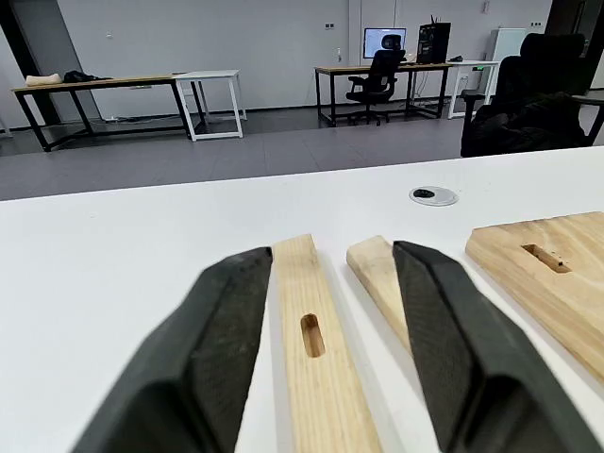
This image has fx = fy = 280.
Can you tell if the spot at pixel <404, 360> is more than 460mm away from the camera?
No
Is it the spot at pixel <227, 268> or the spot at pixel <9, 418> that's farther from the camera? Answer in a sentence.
Ranking the spot at pixel <227, 268> and the spot at pixel <9, 418> by depth, the farther comes out as the spot at pixel <9, 418>.
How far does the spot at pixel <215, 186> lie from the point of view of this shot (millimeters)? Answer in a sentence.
Seen from the camera, the spot at pixel <215, 186> lies at a depth of 453mm.
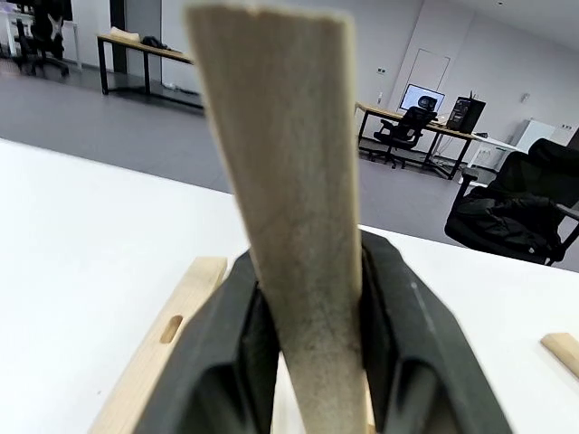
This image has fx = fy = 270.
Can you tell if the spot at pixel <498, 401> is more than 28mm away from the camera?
Yes
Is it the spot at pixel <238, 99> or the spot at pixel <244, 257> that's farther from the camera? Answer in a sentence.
Ranking the spot at pixel <238, 99> and the spot at pixel <244, 257> by depth, the farther comes out as the spot at pixel <244, 257>.
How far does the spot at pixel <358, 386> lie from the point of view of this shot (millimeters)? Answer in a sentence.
Seen from the camera, the spot at pixel <358, 386> lies at a depth of 75mm.
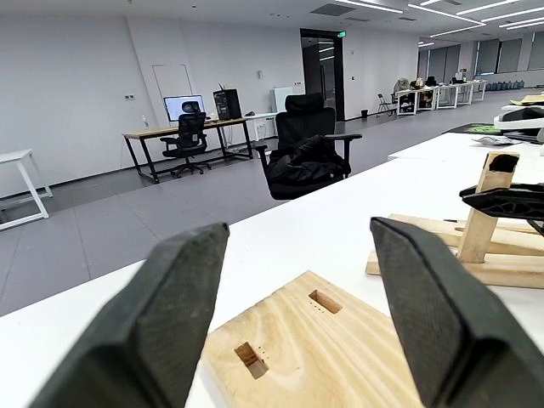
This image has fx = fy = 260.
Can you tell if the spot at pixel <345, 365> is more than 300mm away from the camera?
No
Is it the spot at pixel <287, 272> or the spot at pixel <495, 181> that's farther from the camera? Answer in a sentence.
Ranking the spot at pixel <287, 272> and the spot at pixel <495, 181> by depth, the farther comes out as the spot at pixel <287, 272>.
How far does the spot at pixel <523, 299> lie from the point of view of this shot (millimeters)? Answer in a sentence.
Seen from the camera, the spot at pixel <523, 299> lies at a depth of 259mm.
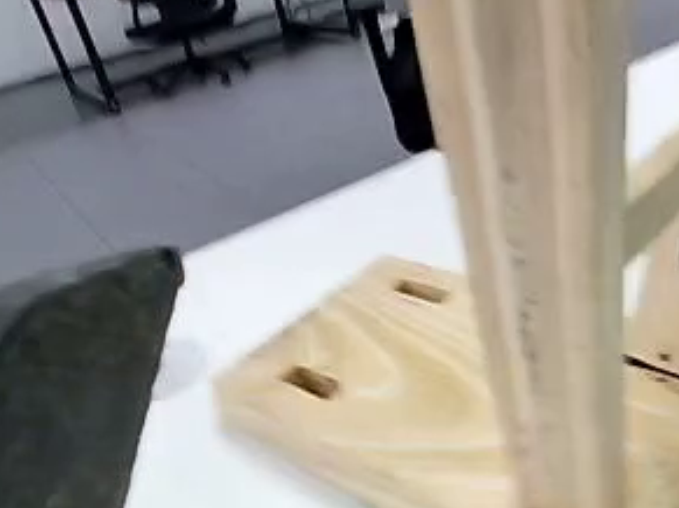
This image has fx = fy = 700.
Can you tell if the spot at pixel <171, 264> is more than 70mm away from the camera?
Yes
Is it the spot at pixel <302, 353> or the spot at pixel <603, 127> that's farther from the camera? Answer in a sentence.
Ranking the spot at pixel <302, 353> and the spot at pixel <603, 127> by depth, the farther comes out as the spot at pixel <302, 353>.
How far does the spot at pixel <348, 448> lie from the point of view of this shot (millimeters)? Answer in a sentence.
Seen from the camera, the spot at pixel <348, 448> lies at a depth of 275mm.
